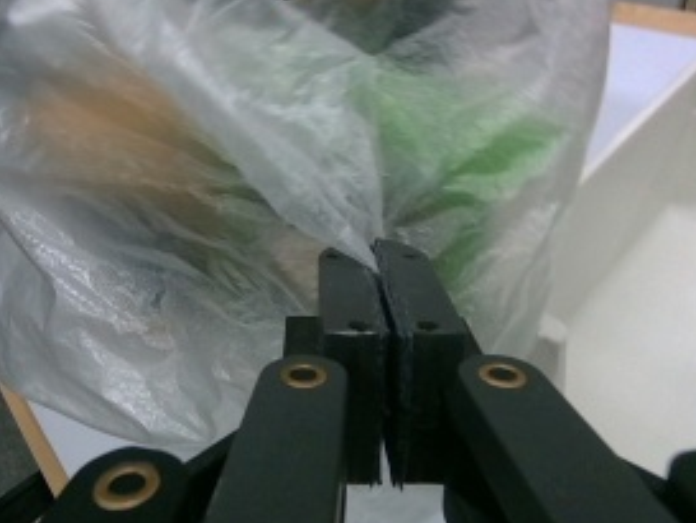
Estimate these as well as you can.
The point at x=539, y=184 or the point at x=358, y=266, which one's closer? the point at x=358, y=266
I'm wondering how far the point at x=309, y=179 is from the point at x=358, y=266. I need it in mm. approximately 30 mm
What's the depth of the point at x=309, y=179 in this frame? I need it in mm. approximately 130 mm
So how far away from us is the point at x=636, y=353 in this picture? I need it in mm. approximately 239 mm
Depth to the point at x=674, y=417, please. I need it in mm. approximately 218 mm
Measure the point at x=661, y=75 to the point at x=636, y=353, straight line. I need it in mm. approximately 247 mm
